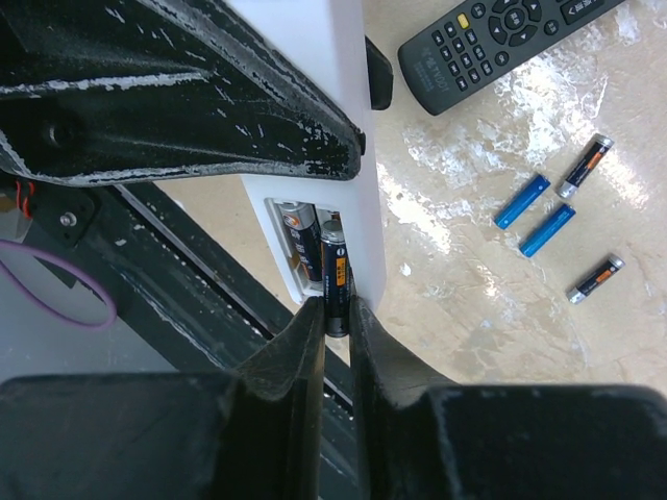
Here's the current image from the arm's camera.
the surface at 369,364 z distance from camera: 9 centimeters
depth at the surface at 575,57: 24 centimeters
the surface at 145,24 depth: 8 centimeters
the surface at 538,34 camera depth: 22 centimeters
